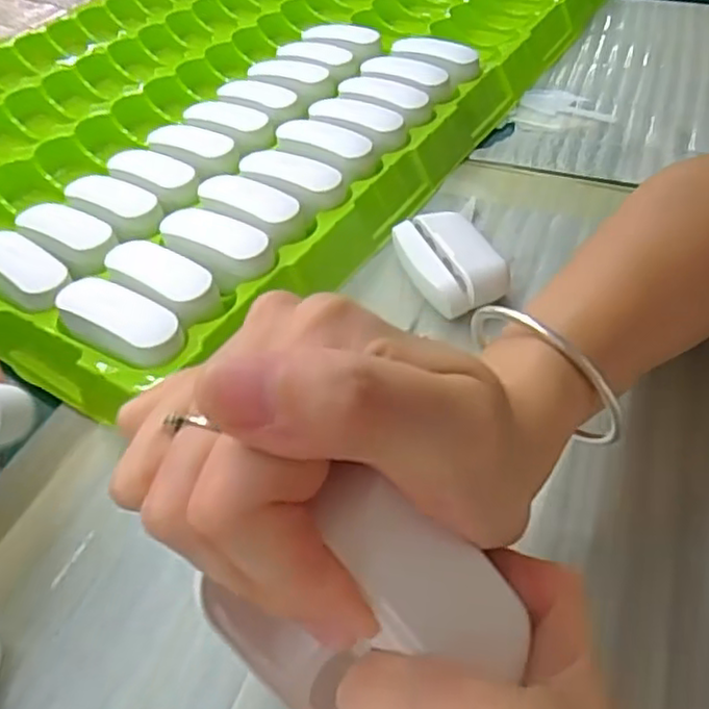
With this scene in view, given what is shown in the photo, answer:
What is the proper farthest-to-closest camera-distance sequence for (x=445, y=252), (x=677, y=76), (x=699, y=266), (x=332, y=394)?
(x=677, y=76) > (x=445, y=252) > (x=699, y=266) > (x=332, y=394)

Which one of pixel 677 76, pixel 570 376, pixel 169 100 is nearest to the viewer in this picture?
pixel 570 376

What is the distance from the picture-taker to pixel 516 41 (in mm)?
473

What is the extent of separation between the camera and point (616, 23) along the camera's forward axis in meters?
0.521

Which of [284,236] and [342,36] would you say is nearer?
[284,236]

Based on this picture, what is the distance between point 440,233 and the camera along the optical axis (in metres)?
0.351

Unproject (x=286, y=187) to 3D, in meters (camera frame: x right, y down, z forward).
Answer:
(-0.035, -0.091, 0.363)

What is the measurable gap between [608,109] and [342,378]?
0.400 meters

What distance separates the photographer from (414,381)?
0.131m

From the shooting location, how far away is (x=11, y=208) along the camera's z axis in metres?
0.439

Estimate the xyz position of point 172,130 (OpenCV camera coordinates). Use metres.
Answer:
(-0.111, -0.141, 0.422)

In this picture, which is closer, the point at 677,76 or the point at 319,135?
the point at 319,135

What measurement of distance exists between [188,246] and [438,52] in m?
0.229

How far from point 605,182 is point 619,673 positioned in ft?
0.895

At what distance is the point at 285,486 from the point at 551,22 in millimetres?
489

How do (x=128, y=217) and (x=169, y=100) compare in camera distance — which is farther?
(x=169, y=100)

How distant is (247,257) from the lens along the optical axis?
32.9cm

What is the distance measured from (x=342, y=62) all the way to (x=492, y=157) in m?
0.129

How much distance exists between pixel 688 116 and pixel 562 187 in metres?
0.116

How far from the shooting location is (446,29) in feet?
1.676

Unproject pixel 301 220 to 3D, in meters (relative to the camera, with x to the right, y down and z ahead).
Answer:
(-0.026, -0.070, 0.349)

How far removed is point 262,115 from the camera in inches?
16.69

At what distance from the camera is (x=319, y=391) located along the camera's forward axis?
122 mm
